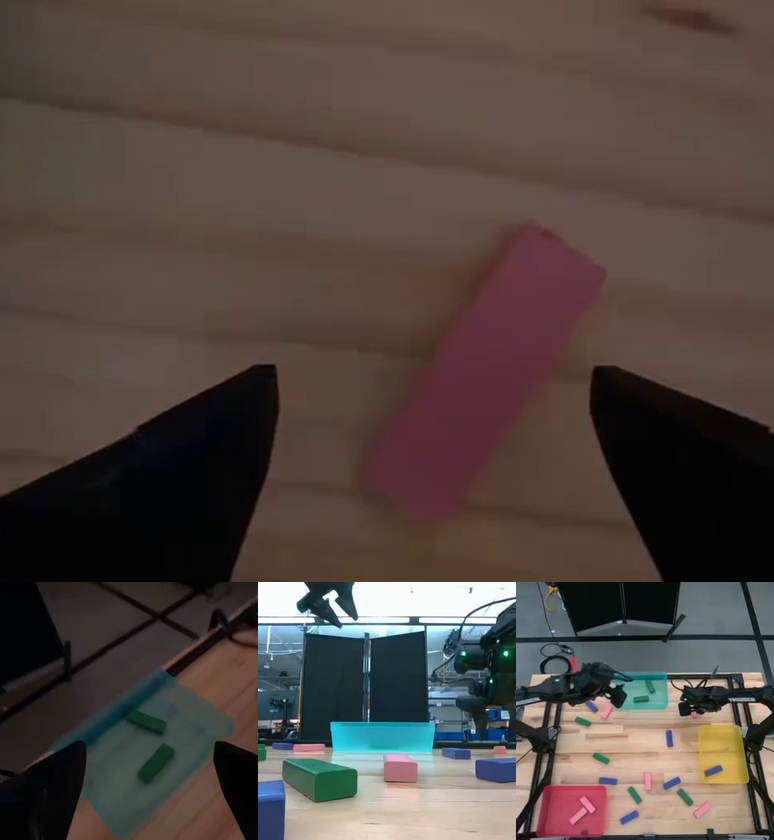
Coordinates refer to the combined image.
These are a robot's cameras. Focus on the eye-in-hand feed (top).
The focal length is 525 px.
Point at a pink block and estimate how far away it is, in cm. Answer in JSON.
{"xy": [489, 393], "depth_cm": 13.6}
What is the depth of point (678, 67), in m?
0.141
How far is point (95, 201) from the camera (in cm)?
14.1
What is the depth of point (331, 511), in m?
0.140
